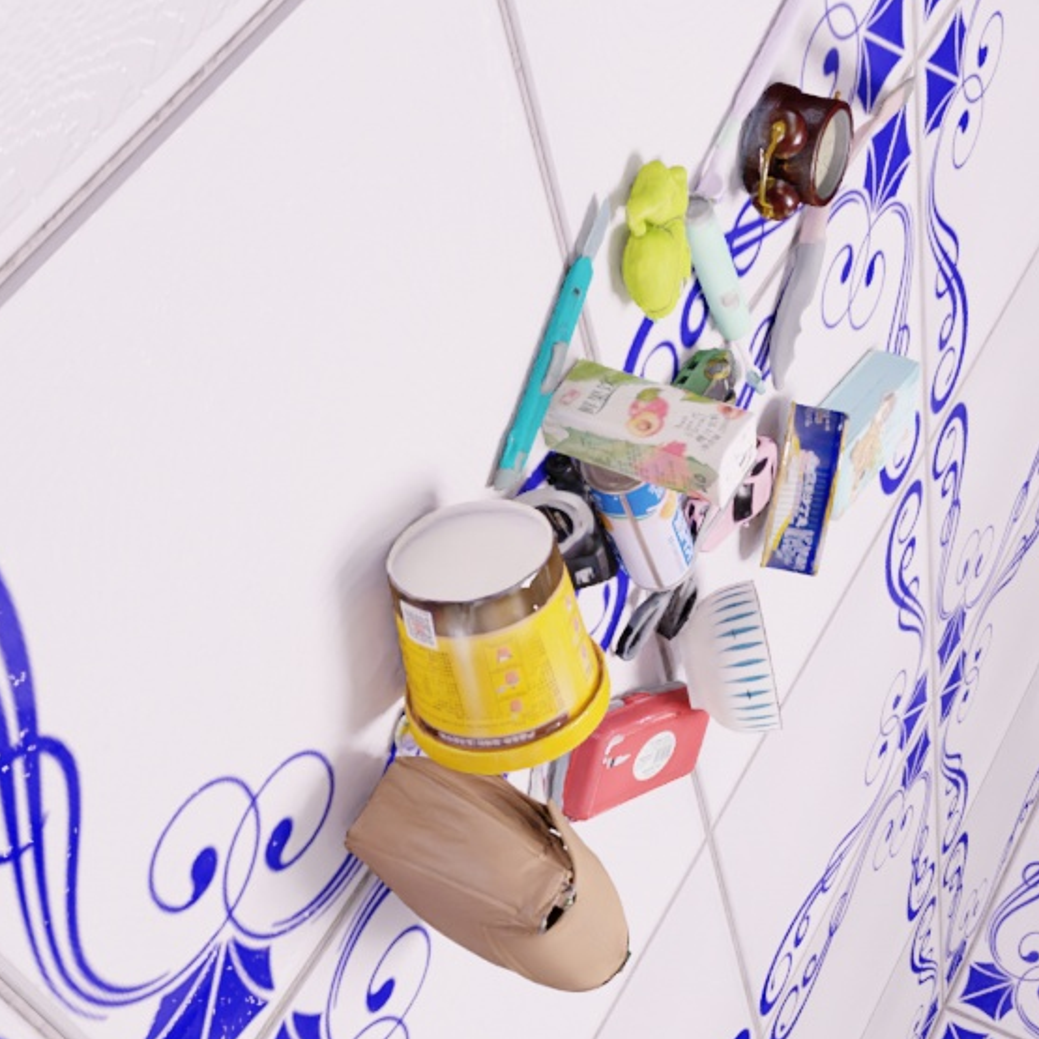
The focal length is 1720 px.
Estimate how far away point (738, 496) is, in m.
1.30
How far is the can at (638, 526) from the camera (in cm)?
115.1
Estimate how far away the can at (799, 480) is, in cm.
139.9
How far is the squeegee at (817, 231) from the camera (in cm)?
131.0
